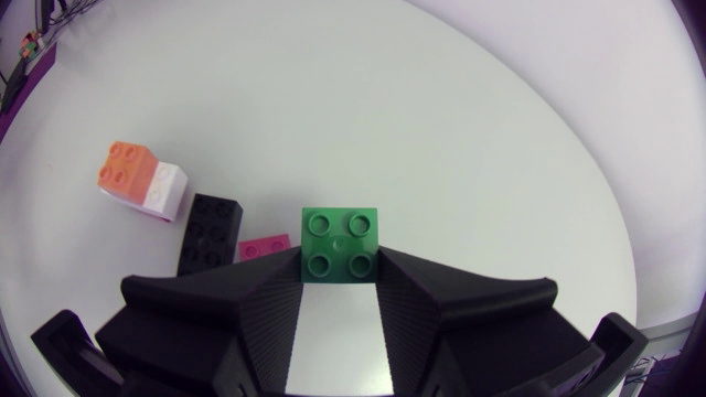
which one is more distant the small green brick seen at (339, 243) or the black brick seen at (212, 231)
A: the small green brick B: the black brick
B

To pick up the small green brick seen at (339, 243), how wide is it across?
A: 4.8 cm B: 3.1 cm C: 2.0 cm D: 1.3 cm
B

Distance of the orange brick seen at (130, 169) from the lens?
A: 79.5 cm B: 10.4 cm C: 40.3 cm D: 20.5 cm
B

